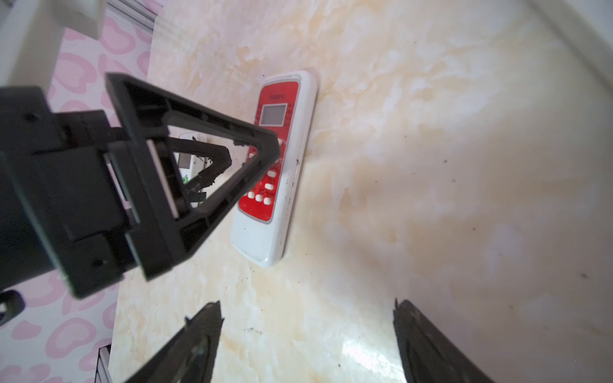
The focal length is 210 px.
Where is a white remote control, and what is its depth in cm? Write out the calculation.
Location: (288, 92)
Edge pixels: (253, 261), (292, 72)
Size in the image = √((292 − 253)² + (261 − 72)²) = 193 px
True size ≈ 13.4 cm
Depth = focal length × true size ÷ size in the image = 210 × 13.4 ÷ 193 = 14.6 cm
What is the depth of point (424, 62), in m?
0.11
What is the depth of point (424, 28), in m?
0.11
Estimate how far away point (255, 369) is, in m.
0.17
